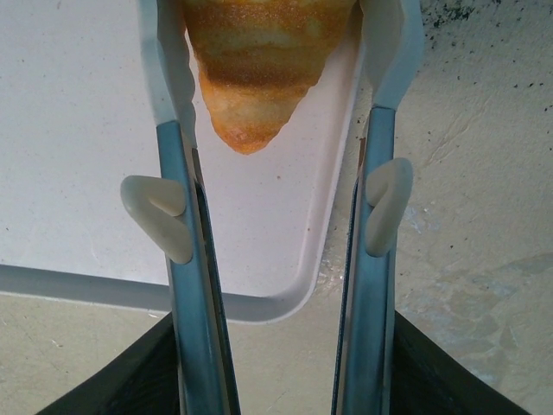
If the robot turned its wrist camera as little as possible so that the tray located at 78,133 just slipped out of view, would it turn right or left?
Right.

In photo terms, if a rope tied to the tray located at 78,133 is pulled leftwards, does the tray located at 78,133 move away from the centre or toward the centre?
Away from the centre.

